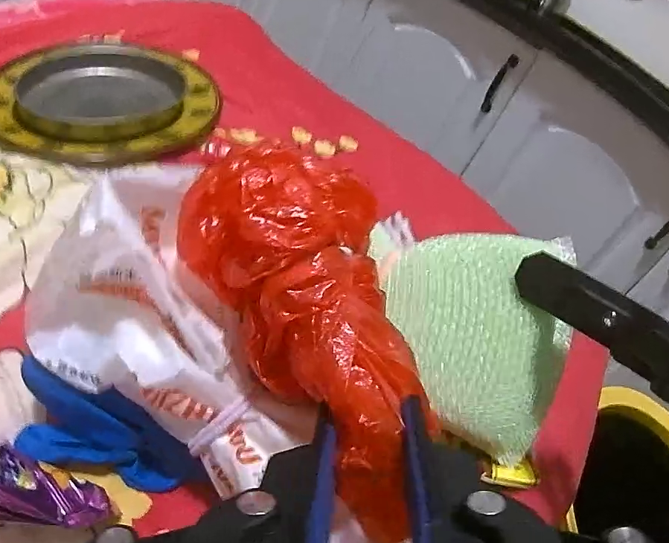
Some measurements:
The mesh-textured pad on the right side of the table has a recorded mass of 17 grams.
- Compute the norm of the vector from pixel 565,151 to the crumpled red plastic bag at 292,274.
- Somewhere around 752 mm.
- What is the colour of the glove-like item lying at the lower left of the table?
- The glove-like item is blue.
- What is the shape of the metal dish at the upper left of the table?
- Round and shallow
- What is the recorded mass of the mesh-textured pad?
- 17 grams
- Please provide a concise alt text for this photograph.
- A gripper holds a plastic bag above a cluttered table in a room with cabinets.
